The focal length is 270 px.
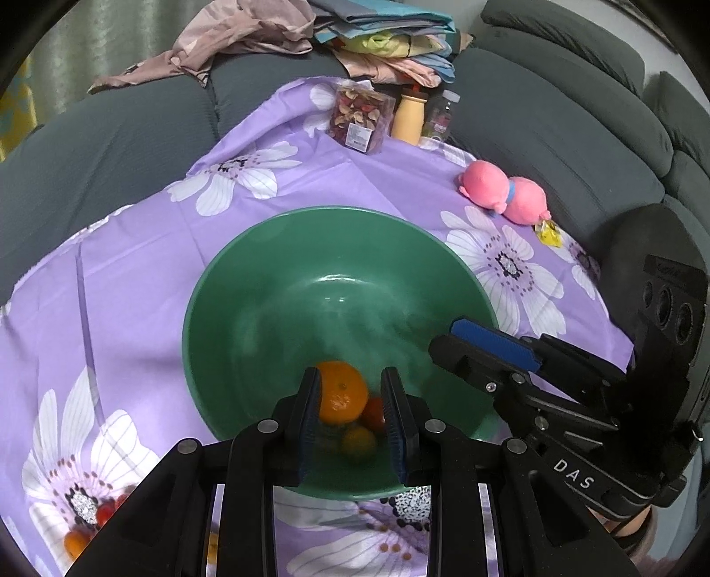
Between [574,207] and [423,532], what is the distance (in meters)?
0.626

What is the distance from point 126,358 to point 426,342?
0.274m

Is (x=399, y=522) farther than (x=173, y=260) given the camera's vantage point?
No

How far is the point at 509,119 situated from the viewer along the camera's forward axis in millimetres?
440

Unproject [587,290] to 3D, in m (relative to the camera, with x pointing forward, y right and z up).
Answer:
(0.378, 0.445, 0.025)

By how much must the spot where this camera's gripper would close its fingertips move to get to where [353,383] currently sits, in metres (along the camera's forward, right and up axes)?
(0.045, 0.000, -0.018)

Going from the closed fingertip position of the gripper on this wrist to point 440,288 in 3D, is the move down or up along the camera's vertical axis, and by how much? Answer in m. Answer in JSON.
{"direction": "up", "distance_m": 0.048}

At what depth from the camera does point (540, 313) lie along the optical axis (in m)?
0.303

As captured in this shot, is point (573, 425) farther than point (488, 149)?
No

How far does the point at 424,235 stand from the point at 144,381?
250 millimetres

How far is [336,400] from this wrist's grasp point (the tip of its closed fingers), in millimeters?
48

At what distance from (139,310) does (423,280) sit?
0.910ft

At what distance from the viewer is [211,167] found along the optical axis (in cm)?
35.6

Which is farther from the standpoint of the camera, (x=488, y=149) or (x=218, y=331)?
(x=488, y=149)

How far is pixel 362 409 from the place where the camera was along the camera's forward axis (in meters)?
0.181

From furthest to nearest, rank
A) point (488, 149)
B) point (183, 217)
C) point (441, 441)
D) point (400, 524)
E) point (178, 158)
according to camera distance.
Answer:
point (488, 149)
point (178, 158)
point (183, 217)
point (400, 524)
point (441, 441)

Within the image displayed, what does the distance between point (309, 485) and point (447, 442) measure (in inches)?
3.00

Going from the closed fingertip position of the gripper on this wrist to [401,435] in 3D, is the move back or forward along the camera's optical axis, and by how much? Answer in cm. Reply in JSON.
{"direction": "back", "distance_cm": 5.5}

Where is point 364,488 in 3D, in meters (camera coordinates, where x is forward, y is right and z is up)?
(0.111, 0.005, -0.089)

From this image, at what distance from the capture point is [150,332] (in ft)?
0.664

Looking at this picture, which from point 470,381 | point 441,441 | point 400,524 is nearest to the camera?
point 441,441

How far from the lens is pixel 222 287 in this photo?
0.176 meters

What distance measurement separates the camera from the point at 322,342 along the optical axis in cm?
22.6

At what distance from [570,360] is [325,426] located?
167 mm

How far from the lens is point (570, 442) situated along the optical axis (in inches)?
2.90

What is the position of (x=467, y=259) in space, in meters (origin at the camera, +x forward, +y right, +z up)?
(0.325, 0.145, 0.057)

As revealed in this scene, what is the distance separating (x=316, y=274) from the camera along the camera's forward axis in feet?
0.802
